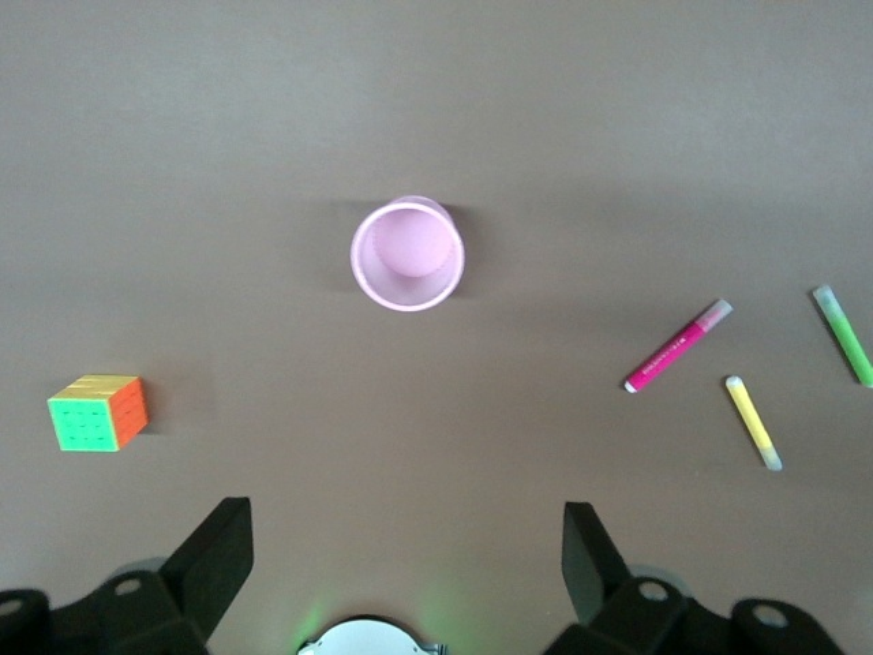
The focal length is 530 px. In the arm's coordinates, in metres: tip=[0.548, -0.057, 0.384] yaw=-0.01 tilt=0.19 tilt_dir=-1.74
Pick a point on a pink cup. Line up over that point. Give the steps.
Pink cup: at (407, 246)
Going straight down, the gripper lands at: (441, 289)
Gap right in the picture: about -0.032 m
Gap up in the picture: about 0.046 m
Picture right, in the arm's axes = (cos(yaw), sin(yaw)) = (cos(-0.01), sin(-0.01)) = (1.000, -0.010)
Picture up, in the arm's axes = (-sin(yaw), cos(yaw)) = (0.010, 1.000)
Move = gap right * picture right + gap up * picture up = -0.032 * (1.000, -0.010) + 0.046 * (0.010, 1.000) = (-0.032, 0.046) m
Target = tip + move = (0.548, -0.057) + (-0.032, 0.046) = (0.516, -0.011) m
Length of the move = sqrt((-0.032)^2 + 0.046^2) = 0.056 m
Lined up before moving (within 0.02 m)? 0.056 >= 0.02, so no
